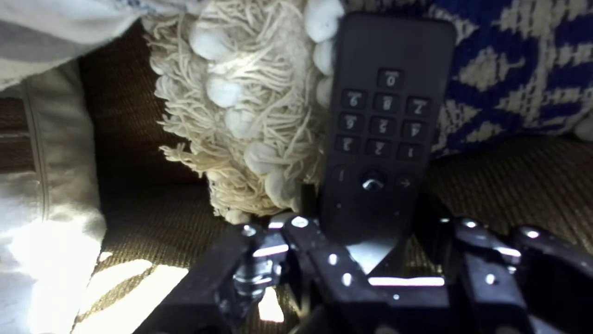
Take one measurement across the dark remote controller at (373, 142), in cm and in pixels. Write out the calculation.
True span ≈ 4.1 cm
Endpoints: (327, 138), (430, 149)
Span in pixels = √((430 − 327)² + (149 − 138)²) = 104 px
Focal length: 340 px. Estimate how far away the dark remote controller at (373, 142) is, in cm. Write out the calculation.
Depth = focal length × true span / span in pixels = 340 × 4.1 / 104 = 13.4 cm
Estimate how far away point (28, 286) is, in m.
0.178
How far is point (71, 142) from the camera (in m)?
0.222
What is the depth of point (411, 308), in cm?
8.6
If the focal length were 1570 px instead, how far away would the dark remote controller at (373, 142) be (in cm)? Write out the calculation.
Depth = focal length × true span / span in pixels = 1570 × 4.1 / 104 = 61.9 cm
